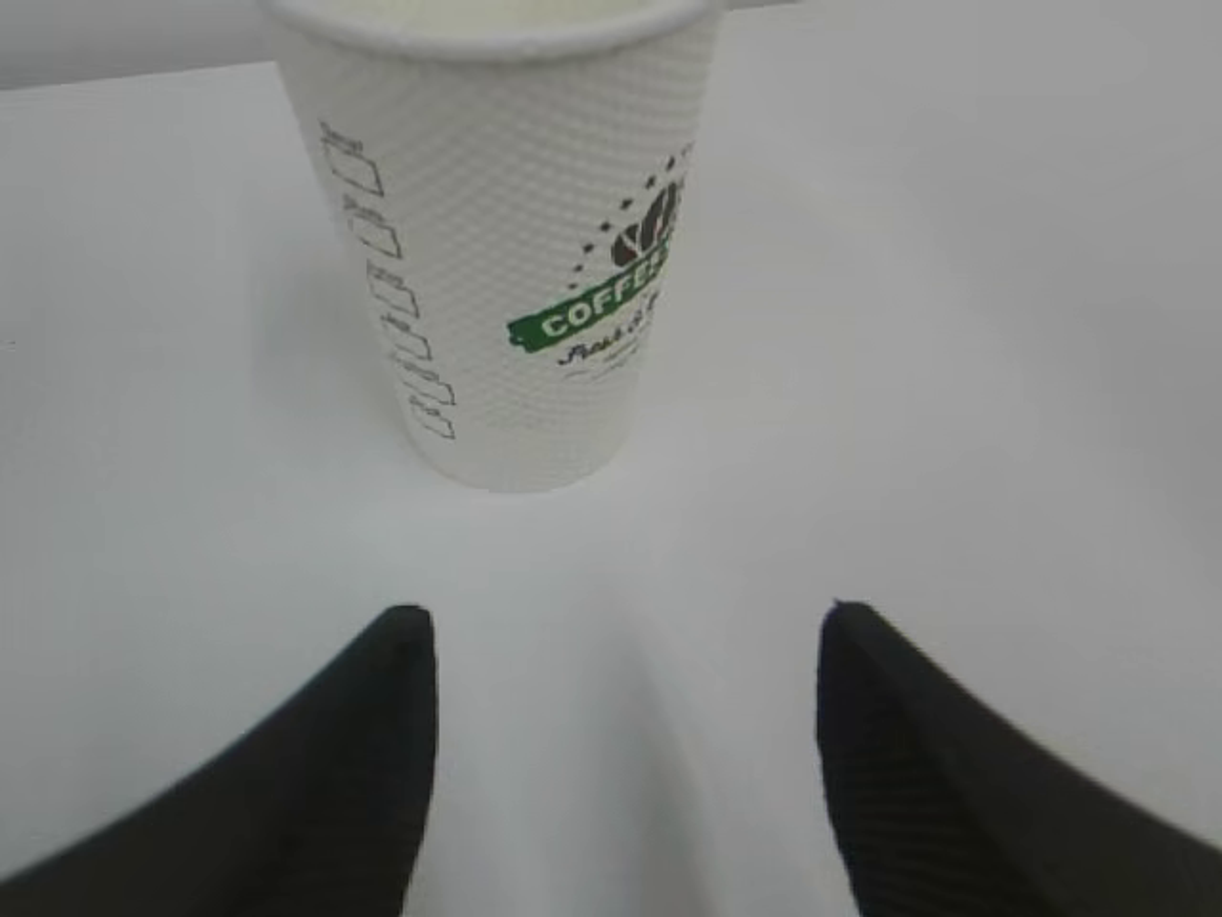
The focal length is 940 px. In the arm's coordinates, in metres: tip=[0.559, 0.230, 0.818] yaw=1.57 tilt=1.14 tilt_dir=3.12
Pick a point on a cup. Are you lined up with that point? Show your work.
Cup: pixel (506, 251)
Where the gripper would land if lowered straight down: (603, 866)
Error right in the picture ≈ -0.021 m
Error up in the picture ≈ 0.070 m
Picture right, in the arm's axes = (cos(yaw), sin(yaw)) = (cos(1.57), sin(1.57)) = (0.001, 1.000)
Picture up, in the arm's axes = (-sin(yaw), cos(yaw)) = (-1.000, 0.001)
Move = error right · picture right + error up · picture up = -0.021 · (0.001, 1.000) + 0.070 · (-1.000, 0.001) = (-0.070, -0.021) m
New position = tip + move = (0.559, 0.230) + (-0.070, -0.021) = (0.489, 0.209) m
Distance to move = √((-0.070)² + (-0.021)²) = 0.073 m
Lined up (within 0.02 m)? 0.073 ≥ 0.02, so no
